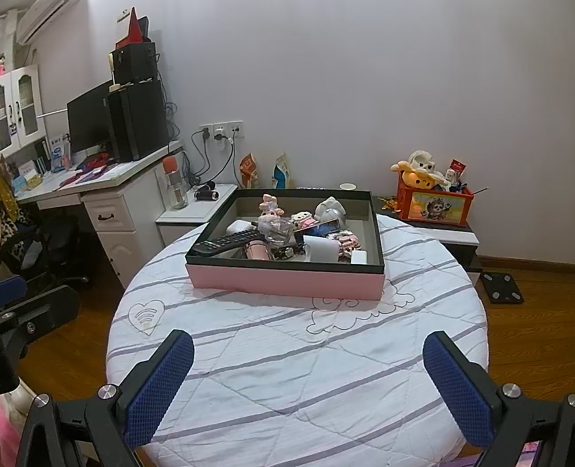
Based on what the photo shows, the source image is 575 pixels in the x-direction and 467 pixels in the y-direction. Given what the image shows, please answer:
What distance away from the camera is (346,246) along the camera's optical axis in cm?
43.1

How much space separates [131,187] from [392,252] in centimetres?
107.8

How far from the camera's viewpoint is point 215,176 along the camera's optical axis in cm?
147.2

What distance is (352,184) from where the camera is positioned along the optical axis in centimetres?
126.9

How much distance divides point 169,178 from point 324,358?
3.823 ft

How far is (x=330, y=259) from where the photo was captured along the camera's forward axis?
0.394 m

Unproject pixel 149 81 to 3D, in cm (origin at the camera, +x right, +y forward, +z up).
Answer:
(-68.6, 108.4, 75.9)

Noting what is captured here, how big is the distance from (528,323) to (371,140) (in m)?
1.287

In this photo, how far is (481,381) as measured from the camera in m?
0.061

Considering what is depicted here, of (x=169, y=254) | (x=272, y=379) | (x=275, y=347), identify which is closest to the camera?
(x=272, y=379)

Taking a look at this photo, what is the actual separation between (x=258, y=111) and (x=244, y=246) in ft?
3.414

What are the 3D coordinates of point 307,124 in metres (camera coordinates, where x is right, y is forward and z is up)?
(0.087, 1.243, 0.524)

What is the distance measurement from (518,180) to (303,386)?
5.109ft

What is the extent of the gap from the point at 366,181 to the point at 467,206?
0.517 meters

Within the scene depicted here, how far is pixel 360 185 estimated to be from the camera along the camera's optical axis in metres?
1.348

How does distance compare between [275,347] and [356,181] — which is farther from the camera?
[356,181]

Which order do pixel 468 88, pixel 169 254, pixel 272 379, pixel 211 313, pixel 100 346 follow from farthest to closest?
1. pixel 100 346
2. pixel 468 88
3. pixel 169 254
4. pixel 211 313
5. pixel 272 379

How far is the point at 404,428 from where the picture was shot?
0.199 meters

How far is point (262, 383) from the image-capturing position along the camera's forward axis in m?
0.264

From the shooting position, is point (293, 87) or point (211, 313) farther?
point (293, 87)

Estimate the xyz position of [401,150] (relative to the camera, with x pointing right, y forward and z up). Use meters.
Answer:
(0.538, 1.204, 0.411)

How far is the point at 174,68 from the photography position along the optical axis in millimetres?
1182

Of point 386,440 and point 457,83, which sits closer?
point 386,440
